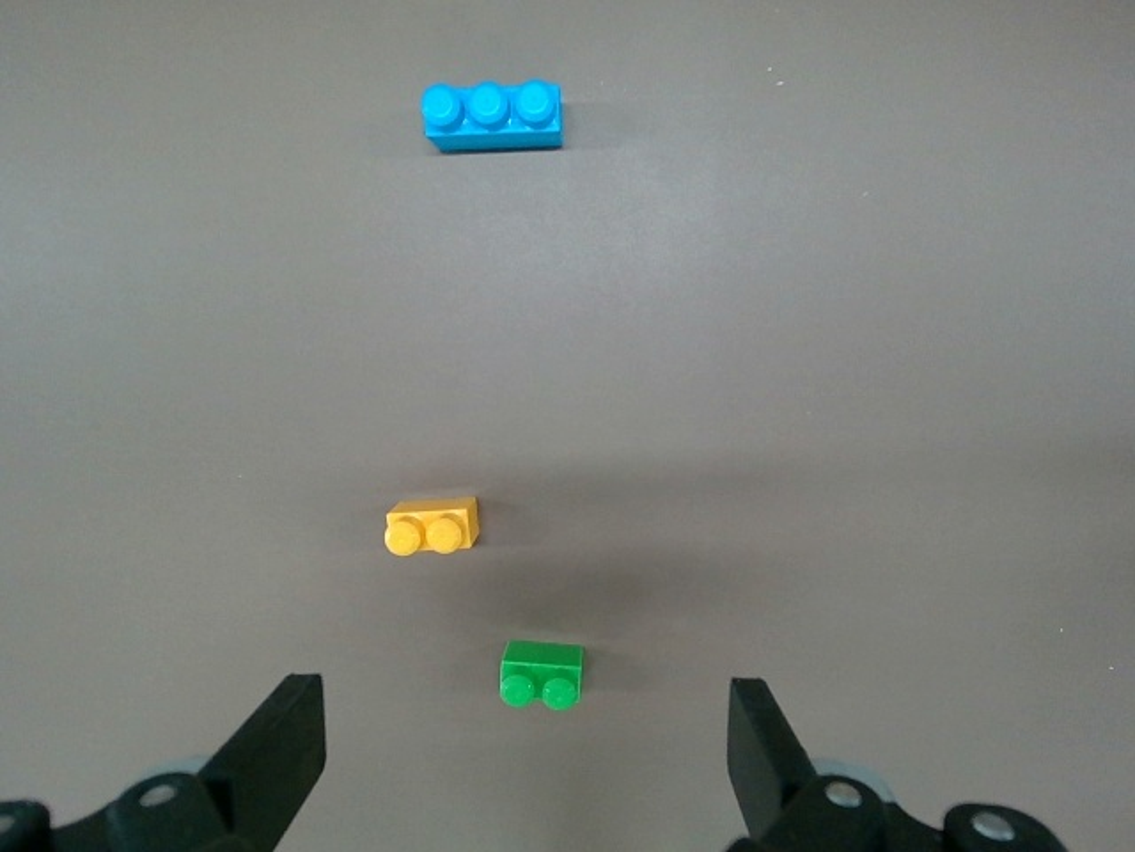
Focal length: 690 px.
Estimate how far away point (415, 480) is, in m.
0.555
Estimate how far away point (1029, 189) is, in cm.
49.9
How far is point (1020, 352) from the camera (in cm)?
51.9
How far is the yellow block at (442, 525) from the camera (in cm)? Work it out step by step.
Actual span ≈ 6.8 cm
Edges: (386, 529), (478, 523)
Span in the image = sqrt((478 - 386)^2 + (529 - 523)^2) = 92 px
Distance = focal length * actual span / span in the image = 690 * 6.8 / 92 = 51.0 cm
